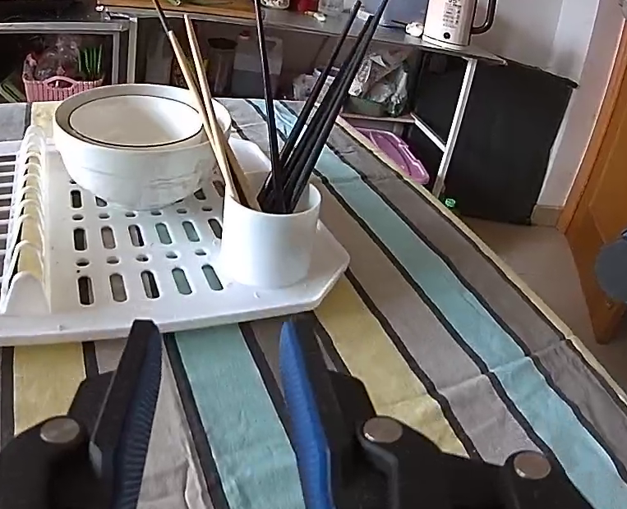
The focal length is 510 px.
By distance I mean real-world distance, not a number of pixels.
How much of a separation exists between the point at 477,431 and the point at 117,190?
12.39 inches

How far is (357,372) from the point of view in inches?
12.80

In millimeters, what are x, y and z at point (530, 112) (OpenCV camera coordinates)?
(900, -539, 1864)

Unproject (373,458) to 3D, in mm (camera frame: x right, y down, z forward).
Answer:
(11, 34, 79)

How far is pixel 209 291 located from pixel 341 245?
0.472 ft

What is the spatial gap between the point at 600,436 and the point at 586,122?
202.4 centimetres

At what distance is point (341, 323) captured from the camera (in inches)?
14.24

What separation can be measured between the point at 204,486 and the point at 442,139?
5.082ft

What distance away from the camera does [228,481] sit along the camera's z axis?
0.784ft

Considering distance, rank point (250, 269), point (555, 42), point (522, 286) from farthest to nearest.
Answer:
point (555, 42)
point (522, 286)
point (250, 269)

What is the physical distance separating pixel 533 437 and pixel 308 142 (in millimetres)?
263

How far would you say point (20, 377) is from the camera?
0.826 ft

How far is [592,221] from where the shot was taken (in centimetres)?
190.1

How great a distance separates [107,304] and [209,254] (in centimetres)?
9.6

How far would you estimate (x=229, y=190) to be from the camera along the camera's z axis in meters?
0.34

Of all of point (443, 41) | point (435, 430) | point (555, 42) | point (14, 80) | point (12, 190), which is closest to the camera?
point (435, 430)

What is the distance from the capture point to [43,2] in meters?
1.02

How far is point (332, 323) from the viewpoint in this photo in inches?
14.08

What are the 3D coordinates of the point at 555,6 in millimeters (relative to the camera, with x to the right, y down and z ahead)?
(1101, -1015, 1824)

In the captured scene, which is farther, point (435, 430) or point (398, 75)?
point (398, 75)

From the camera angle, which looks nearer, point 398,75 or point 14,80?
point 14,80

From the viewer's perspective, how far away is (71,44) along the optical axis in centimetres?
115.0

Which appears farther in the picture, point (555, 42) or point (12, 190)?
point (555, 42)
